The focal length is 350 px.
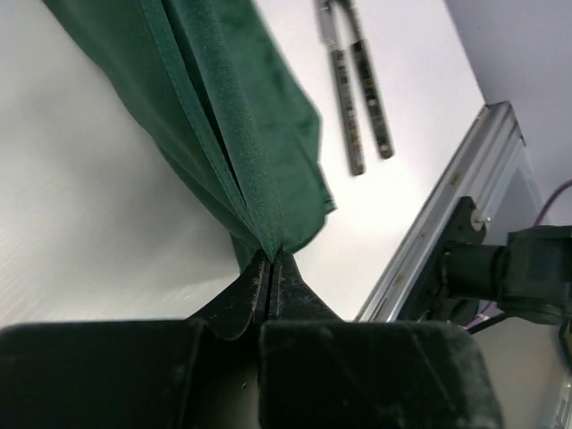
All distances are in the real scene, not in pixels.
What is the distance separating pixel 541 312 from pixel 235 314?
33.7 cm

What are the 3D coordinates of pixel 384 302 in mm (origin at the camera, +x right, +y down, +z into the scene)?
(99, 85, 359)

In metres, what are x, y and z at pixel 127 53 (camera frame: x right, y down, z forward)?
(-0.079, -0.081, 0.169)

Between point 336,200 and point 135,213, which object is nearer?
point 135,213

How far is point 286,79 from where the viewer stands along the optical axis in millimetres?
283

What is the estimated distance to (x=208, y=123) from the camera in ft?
0.467

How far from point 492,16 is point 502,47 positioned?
0.149ft

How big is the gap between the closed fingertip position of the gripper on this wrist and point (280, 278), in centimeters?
4.2

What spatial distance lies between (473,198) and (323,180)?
27.1 cm

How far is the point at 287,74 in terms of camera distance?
28.4 cm

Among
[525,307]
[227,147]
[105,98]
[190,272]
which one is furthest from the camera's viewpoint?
[525,307]

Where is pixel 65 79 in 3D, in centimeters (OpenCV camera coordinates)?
(-12.6, -7.9, 19.6)

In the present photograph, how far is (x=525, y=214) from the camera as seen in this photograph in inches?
22.60

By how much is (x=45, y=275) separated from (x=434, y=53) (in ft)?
1.483

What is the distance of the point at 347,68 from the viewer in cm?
32.2

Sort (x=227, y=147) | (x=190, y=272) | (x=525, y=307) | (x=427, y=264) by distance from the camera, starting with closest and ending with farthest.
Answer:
(x=227, y=147)
(x=190, y=272)
(x=525, y=307)
(x=427, y=264)

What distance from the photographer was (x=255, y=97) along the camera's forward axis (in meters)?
0.260

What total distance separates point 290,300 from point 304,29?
28.1 centimetres

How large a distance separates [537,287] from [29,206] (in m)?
0.382

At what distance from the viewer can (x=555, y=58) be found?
455 millimetres

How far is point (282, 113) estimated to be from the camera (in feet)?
0.919

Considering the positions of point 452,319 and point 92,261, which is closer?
point 92,261

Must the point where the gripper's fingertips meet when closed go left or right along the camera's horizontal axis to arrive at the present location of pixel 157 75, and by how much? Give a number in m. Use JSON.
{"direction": "left", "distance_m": 0.054}

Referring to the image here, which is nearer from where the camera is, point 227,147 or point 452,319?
point 227,147

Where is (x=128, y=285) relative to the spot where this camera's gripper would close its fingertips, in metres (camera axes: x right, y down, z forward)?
(-0.093, 0.024, 0.065)

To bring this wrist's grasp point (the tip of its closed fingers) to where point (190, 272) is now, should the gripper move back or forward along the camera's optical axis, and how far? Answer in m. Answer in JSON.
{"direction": "forward", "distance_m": 0.088}

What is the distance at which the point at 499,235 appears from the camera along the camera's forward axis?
51.5cm
